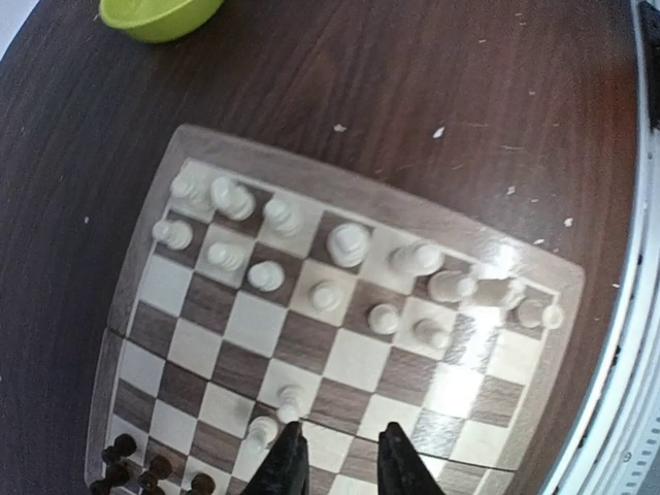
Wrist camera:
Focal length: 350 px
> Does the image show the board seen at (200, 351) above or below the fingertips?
above
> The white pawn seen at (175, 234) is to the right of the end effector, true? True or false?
false
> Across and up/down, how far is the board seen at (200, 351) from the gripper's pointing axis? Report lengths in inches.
3.3 inches to the left, 1.6 inches down
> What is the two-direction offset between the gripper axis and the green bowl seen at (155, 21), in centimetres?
13.3 centimetres to the left, 16.4 centimetres up
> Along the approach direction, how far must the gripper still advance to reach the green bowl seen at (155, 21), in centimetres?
approx. 17.1 centimetres
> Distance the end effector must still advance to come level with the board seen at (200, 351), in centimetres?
approx. 8.6 centimetres
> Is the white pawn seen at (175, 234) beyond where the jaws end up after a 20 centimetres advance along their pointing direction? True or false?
false
